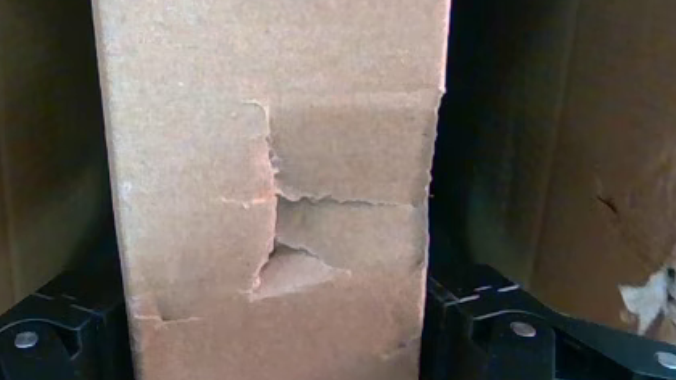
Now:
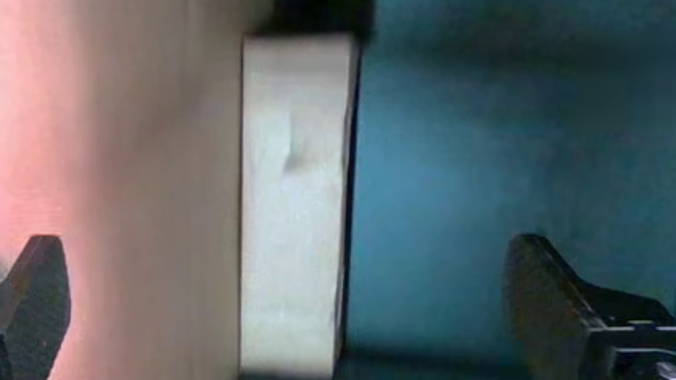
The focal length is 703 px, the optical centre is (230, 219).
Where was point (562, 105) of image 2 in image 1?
hidden
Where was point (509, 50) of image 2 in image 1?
hidden
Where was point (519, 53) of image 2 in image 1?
hidden
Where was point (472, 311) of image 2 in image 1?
hidden
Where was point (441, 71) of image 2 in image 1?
hidden
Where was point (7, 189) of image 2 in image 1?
out of view
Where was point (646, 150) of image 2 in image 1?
hidden
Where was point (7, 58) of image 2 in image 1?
out of view
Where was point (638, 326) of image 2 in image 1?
on the gripper
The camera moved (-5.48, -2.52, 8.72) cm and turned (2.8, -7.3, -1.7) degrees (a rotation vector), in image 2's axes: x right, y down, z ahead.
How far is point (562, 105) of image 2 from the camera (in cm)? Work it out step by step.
Same point in image 1: hidden, so can't triangulate
Depth ≈ 33.3 cm
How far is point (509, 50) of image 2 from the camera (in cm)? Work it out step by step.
Same point in image 1: hidden, so can't triangulate
Depth ≈ 33.2 cm
